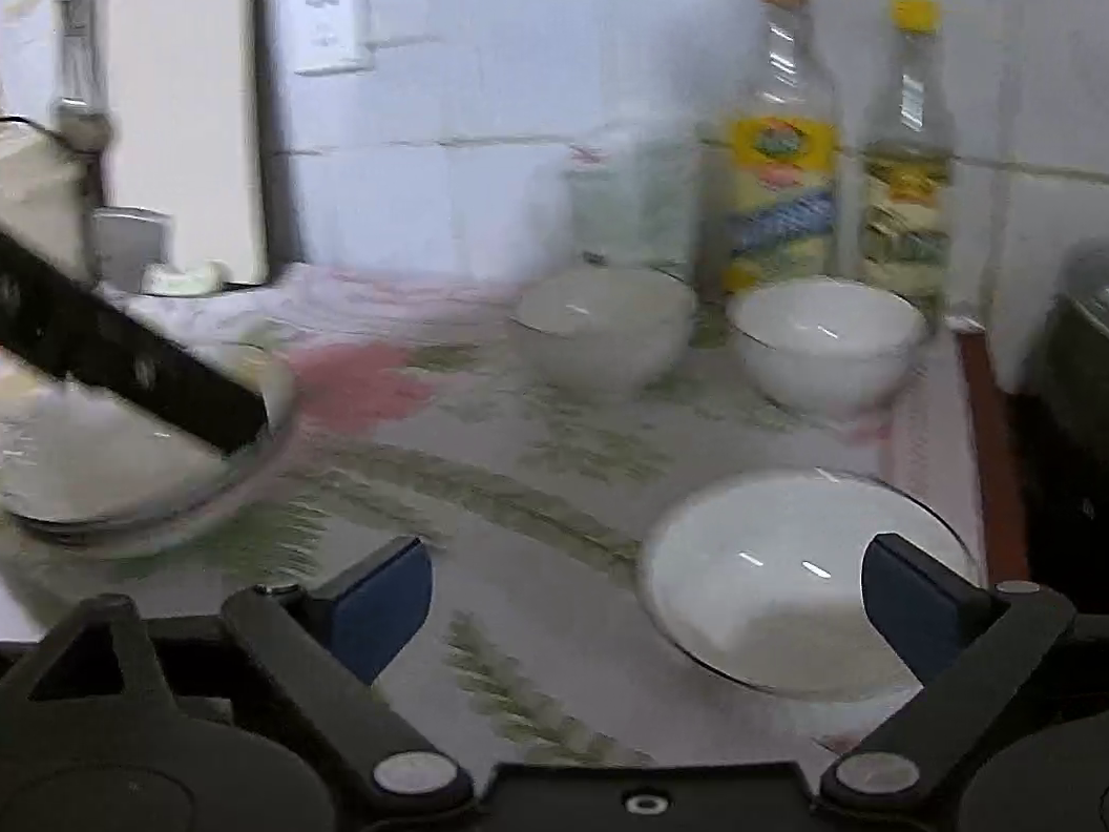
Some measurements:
1. Set the gripper width for the like white bowl at column 597, row 347: how wide is it? [cm]
About 10.7 centimetres, judging by the image.
2. Which object, the wall socket or the like white bowl at column 597, row 347, has more distance to the camera?
The wall socket sits farther back.
